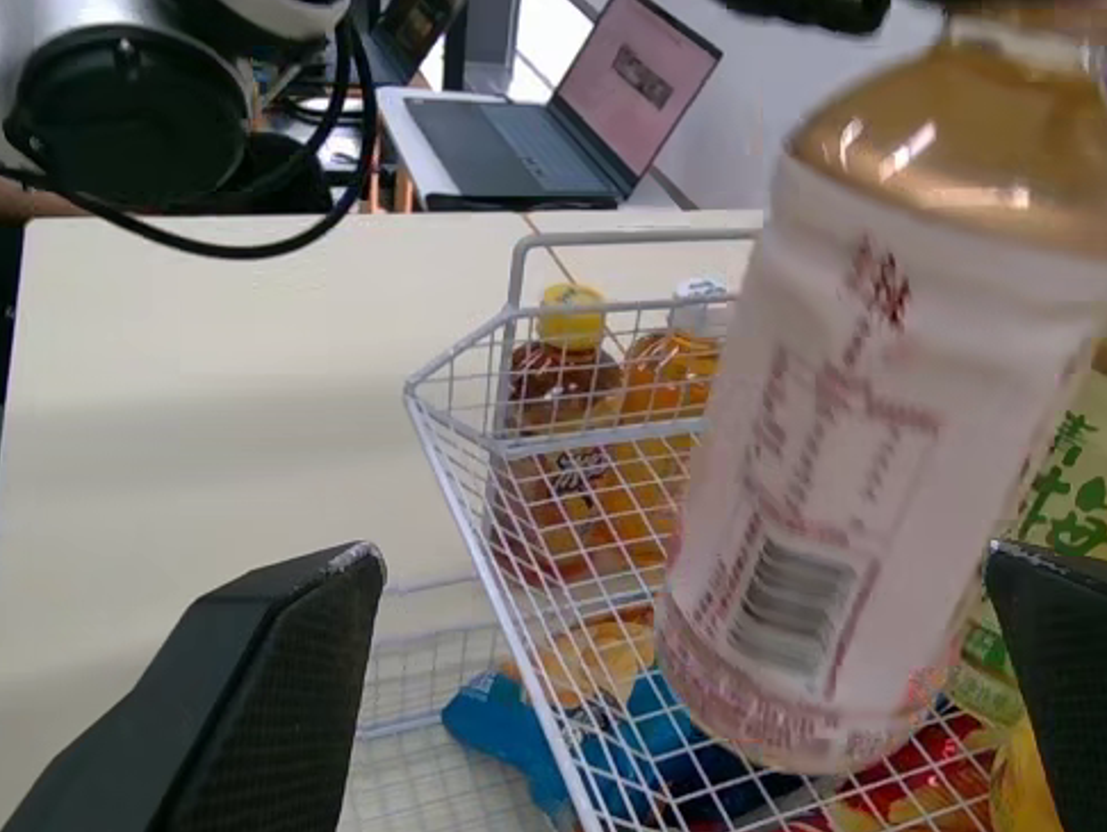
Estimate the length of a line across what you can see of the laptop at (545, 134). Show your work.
Real size ~ 34.6 cm
Opposite edges: (456, 183), (710, 45)
Size in pixels = sqrt((710 - 456)**2 + (183 - 45)**2) = 289 px
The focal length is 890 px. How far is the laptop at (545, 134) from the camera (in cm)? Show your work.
Distance from the camera = focal length * real size / size in pixels = 890 * 34.6 / 289 = 106.6 cm
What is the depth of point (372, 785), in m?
0.37
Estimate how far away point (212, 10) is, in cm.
25.1
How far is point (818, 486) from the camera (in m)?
0.14
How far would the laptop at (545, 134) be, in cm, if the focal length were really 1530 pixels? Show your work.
Distance from the camera = focal length * real size / size in pixels = 1530 * 34.6 / 289 = 183.2 cm
